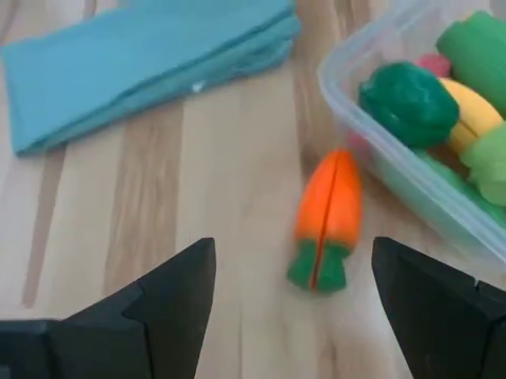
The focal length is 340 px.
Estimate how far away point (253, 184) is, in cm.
24.2
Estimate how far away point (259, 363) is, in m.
0.199
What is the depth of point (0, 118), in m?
0.276
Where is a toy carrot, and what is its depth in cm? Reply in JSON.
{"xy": [326, 219], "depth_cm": 19.4}
